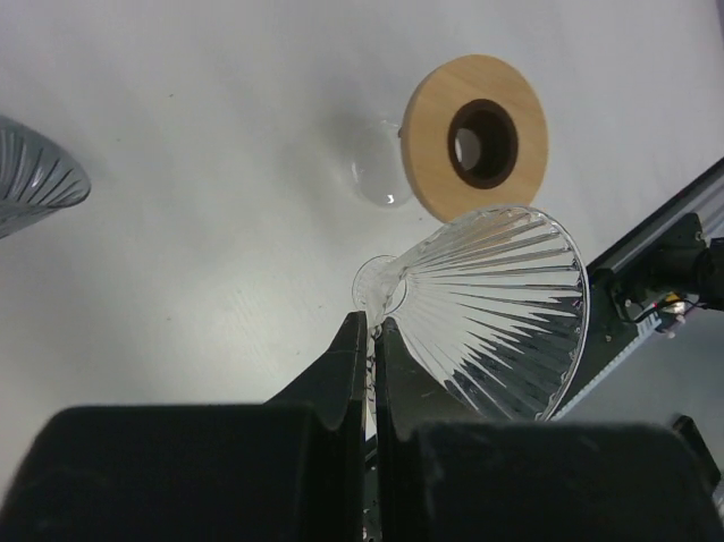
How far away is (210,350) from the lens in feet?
1.28

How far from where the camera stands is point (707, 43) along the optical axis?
0.61 metres

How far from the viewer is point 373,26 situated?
41.5 cm

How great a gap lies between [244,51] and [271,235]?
156 mm

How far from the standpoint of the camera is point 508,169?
0.32 metres

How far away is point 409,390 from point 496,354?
120 millimetres

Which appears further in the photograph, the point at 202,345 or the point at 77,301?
the point at 202,345

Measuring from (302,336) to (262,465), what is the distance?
39.8cm

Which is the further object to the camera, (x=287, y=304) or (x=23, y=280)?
(x=287, y=304)

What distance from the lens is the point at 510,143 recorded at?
31.6 centimetres

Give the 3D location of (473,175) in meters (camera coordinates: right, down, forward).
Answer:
(0.081, -0.069, 0.318)

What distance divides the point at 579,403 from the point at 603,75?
0.42 m

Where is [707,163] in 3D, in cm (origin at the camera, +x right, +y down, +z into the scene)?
(51.1, -15.9, 64.1)

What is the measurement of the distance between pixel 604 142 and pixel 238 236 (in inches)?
18.27

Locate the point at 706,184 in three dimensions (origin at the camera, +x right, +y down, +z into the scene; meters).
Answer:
(0.511, -0.129, 0.643)

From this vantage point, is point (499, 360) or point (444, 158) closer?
point (499, 360)

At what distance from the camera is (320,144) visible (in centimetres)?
40.8

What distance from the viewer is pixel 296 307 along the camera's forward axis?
0.42 meters

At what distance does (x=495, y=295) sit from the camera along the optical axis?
19.7 centimetres

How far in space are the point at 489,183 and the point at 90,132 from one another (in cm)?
30.1

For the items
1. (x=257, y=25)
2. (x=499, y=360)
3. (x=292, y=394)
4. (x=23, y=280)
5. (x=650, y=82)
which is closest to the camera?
(x=292, y=394)

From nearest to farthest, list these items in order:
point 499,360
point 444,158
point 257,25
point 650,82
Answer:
point 499,360, point 444,158, point 257,25, point 650,82

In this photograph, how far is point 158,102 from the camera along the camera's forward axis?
352 mm
